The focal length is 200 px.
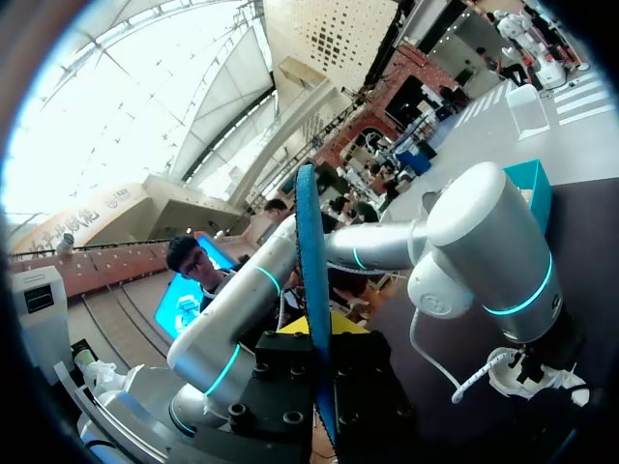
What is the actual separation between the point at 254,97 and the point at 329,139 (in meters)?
3.588

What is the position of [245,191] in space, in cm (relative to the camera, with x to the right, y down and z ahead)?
(-309.2, -179.8, 744.6)

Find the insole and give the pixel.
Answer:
(308, 251)

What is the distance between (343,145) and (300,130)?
1.933 m

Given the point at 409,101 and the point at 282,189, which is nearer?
the point at 409,101

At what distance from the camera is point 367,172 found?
5.783m

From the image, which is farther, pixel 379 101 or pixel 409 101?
pixel 379 101

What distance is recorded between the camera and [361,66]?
514.1 centimetres

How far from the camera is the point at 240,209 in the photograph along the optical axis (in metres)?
7.679

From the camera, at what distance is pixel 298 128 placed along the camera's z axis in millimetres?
6921

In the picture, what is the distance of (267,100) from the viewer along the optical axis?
663.0cm

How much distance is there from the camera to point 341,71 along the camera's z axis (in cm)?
565.2

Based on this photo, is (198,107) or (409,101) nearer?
(198,107)

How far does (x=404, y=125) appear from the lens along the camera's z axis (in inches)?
235.50

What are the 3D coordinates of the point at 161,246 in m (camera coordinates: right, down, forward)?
(-3.099, 0.160, 2.961)

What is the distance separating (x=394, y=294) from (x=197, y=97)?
23.570ft

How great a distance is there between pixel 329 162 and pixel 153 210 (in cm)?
620.1

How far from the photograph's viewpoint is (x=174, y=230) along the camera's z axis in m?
5.474
